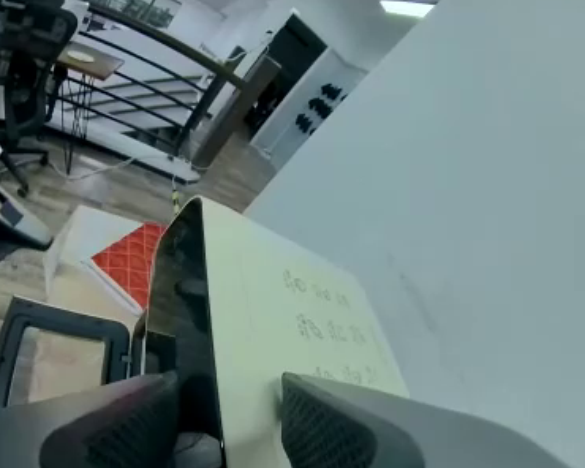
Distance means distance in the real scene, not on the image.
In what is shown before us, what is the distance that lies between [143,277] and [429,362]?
594 millimetres

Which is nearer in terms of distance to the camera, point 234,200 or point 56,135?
point 56,135

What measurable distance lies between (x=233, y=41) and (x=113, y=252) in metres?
4.142

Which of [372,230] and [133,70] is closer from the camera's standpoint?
[372,230]

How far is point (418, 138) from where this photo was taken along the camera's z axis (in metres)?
0.627

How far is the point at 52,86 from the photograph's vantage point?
1010 mm

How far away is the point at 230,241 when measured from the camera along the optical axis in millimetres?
135

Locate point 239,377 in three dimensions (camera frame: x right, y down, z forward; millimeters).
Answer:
(-21, 63, 92)

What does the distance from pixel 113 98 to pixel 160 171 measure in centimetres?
77.0

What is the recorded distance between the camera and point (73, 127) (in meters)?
1.336

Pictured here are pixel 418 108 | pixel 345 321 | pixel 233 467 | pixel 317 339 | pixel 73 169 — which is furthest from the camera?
pixel 73 169

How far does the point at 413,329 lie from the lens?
50.3 centimetres

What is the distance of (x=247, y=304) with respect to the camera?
117 mm

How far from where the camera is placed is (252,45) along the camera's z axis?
340.3 cm

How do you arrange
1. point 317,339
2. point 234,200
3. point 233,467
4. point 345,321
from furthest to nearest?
point 234,200 → point 345,321 → point 317,339 → point 233,467

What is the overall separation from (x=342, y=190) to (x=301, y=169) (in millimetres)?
230

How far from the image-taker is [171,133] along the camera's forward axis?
197.2 cm

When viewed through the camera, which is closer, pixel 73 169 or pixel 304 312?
pixel 304 312

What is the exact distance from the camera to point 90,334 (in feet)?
0.785

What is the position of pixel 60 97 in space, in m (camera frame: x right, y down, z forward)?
(-1.613, -1.101, 1.133)

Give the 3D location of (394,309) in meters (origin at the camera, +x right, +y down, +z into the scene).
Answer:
(0.246, 0.170, 0.550)

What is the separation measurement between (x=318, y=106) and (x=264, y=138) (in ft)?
3.833

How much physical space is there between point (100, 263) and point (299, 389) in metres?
0.388
